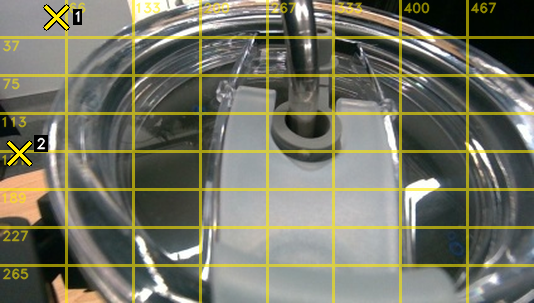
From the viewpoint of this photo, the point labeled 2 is 122 centimetres away.
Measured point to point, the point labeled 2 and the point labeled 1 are 66 centimetres apart.
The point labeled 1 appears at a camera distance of 130 centimetres.
